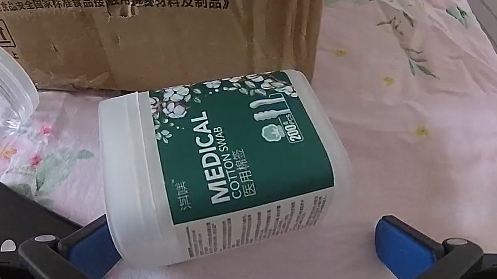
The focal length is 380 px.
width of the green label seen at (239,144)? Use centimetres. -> 5.4 cm.
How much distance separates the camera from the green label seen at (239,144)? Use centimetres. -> 12.8 cm.
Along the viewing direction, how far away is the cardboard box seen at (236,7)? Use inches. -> 5.7 in.
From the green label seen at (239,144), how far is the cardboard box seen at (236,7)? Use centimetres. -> 5.4 cm.
